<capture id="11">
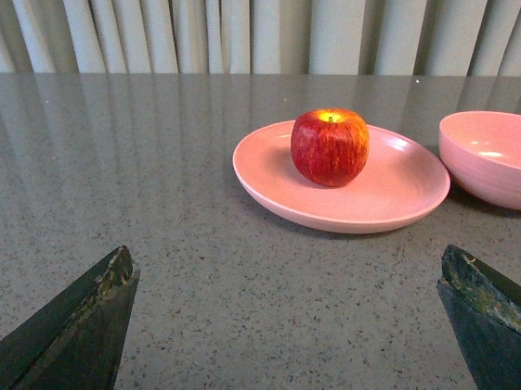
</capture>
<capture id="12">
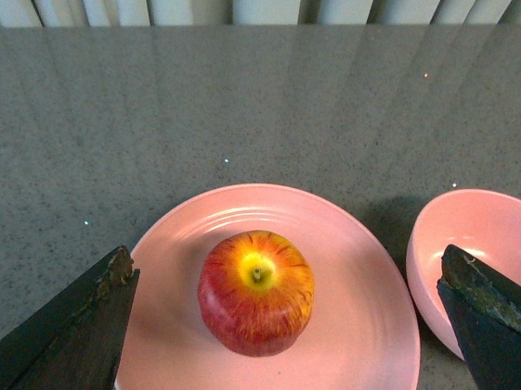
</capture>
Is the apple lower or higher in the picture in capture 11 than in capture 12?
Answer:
Higher
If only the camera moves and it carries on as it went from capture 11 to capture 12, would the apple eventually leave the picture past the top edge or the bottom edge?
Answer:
The bottom edge
